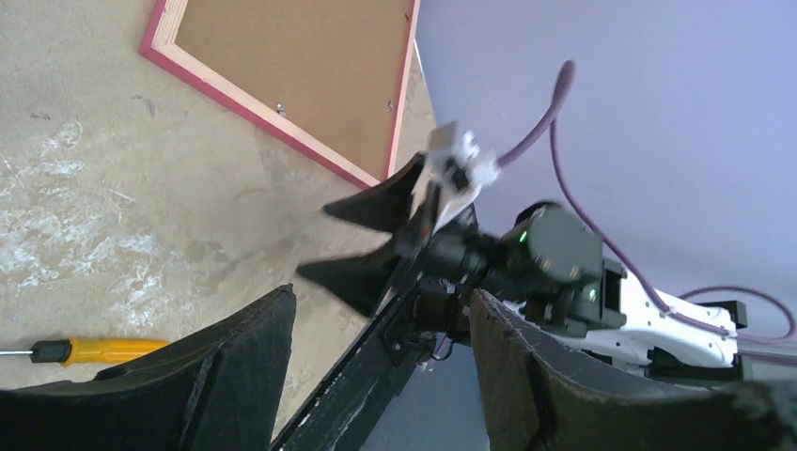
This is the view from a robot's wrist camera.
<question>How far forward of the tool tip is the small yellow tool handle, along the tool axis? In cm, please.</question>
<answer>3.7 cm</answer>
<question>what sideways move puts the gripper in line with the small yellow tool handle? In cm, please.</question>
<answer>left 20.1 cm</answer>
